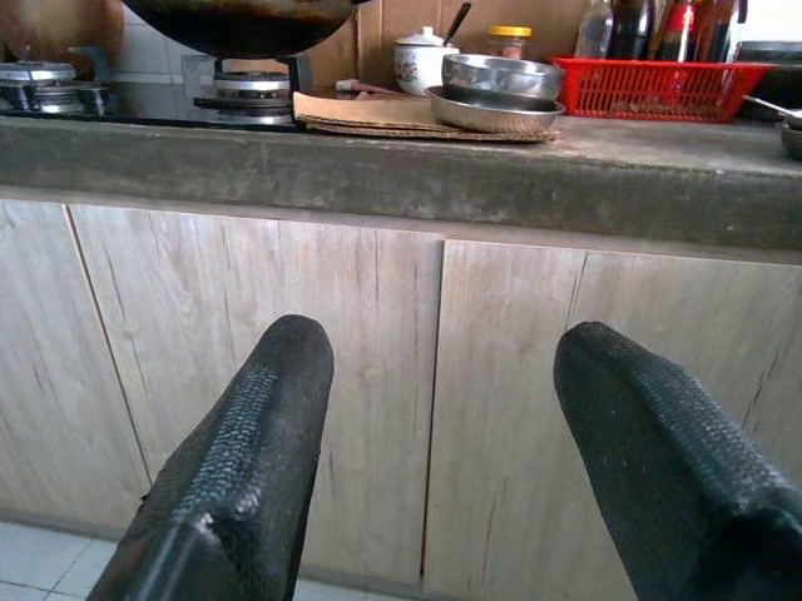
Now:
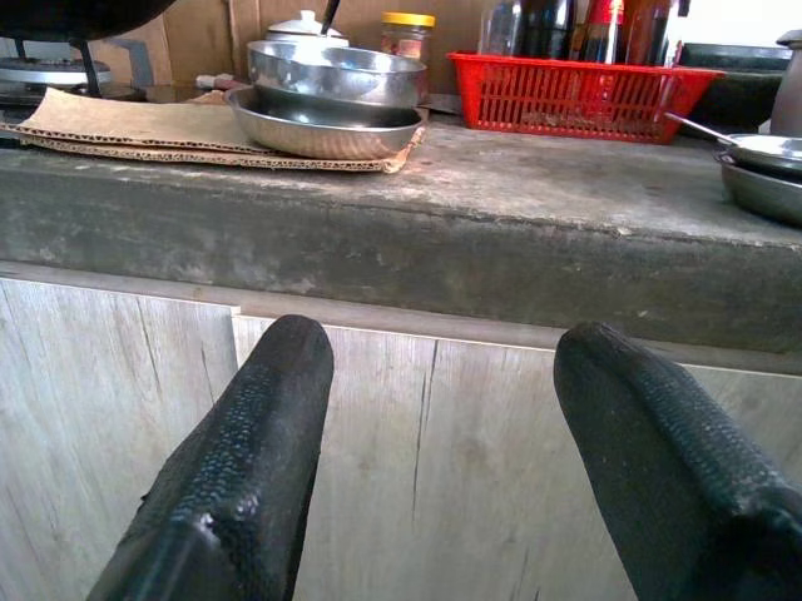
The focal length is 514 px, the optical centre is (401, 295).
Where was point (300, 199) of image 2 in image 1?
[504, 158]
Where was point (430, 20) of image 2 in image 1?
[527, 31]
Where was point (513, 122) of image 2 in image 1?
[603, 109]
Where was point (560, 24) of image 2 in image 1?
[642, 32]
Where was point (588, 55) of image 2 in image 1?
[664, 55]
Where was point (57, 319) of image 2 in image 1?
[313, 249]
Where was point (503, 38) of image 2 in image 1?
[596, 44]
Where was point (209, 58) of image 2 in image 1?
[337, 66]
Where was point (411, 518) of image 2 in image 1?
[552, 393]
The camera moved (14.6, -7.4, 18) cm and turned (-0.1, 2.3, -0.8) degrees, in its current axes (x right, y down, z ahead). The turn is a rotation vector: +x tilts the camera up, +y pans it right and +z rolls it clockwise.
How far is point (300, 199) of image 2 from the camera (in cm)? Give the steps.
In image 1: (504, 158)
Lens distortion: small
Without the rotation = (504, 158) rotated by (0.1, -2.3, 0.8) degrees = (485, 159)
Disparity in x = 485 − 300 = 185 px
Pixels from centre = 485 − 401 = 84 px
Depth = (focal length × move right − pixels from centre × move ahead) / disparity = (514 × 14.6 − 84 × 18) / 185 = (7504.4 − 1512) / 185 = 5992.4 / 185 = 32.4 cm
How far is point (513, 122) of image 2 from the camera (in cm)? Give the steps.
In image 1: (603, 109)
Lens distortion: small
Without the rotation = (603, 109) rotated by (0.1, -2.3, 0.8) degrees = (582, 113)
Disparity in x = 582 − 513 = 69 px
Pixels from centre = 582 − 401 = 181 px
Depth = (focal length × move right − pixels from centre × move ahead) / disparity = (514 × 14.6 − 181 × 18) / 69 = (7504.4 − 3258) / 69 = 4246.4 / 69 = 61.5 cm
